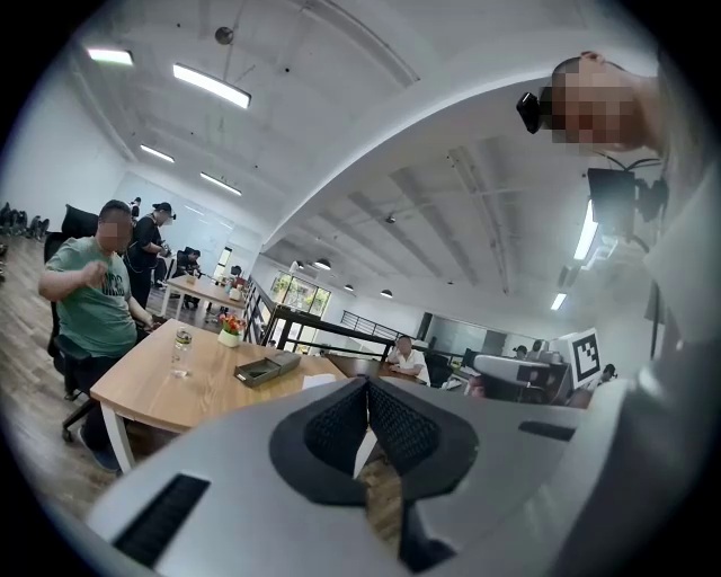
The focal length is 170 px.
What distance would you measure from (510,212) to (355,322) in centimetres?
608.5

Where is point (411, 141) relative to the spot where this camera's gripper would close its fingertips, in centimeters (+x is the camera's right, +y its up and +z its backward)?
(25.7, 86.1, -61.4)

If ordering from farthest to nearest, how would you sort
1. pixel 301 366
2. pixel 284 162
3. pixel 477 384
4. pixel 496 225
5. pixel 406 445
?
1. pixel 284 162
2. pixel 496 225
3. pixel 301 366
4. pixel 477 384
5. pixel 406 445

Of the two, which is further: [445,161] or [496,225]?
[496,225]

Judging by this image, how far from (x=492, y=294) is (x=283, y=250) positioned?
8246 millimetres

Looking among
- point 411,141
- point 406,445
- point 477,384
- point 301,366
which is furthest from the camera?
point 301,366

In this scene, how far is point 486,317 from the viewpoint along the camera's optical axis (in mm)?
5001

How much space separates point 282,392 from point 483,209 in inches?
125.51

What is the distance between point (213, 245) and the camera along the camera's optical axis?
3.904 metres

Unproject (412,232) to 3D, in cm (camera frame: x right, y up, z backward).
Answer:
(127.0, 147.0, -407.5)

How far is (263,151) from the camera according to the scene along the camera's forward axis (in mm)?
2787

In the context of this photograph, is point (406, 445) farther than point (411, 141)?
No

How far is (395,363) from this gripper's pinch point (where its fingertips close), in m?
2.239

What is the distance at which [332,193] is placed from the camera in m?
1.452

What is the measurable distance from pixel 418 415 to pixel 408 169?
123.98 inches

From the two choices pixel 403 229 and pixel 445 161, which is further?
pixel 403 229

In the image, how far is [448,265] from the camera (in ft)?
15.932

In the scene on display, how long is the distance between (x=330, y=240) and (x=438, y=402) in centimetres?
626.5

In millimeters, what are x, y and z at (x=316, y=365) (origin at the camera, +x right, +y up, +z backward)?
(-336, -542, -1151)

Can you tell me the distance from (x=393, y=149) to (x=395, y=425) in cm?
117.4

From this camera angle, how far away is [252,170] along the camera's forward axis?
3.479 meters

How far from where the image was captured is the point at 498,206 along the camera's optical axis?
2.041m

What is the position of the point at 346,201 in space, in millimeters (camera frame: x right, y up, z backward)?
(-387, 2162, -3804)

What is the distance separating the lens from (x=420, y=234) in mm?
4033

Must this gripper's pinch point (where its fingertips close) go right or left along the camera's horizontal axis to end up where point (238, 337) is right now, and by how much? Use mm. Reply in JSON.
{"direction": "left", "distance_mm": 763}

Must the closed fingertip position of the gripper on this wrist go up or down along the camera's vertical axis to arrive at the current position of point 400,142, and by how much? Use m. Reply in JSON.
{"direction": "up", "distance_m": 0.876}

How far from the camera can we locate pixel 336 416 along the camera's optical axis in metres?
0.073
